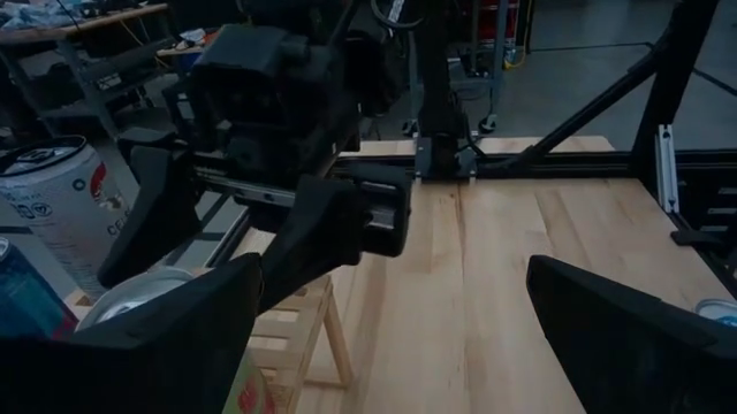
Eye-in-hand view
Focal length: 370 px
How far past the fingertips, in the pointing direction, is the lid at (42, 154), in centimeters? 14.4cm
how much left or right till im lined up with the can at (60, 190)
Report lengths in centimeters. left by 20.3cm
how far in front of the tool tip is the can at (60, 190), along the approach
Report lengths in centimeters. 12.1cm
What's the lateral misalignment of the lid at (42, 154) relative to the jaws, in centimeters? left by 22.8cm
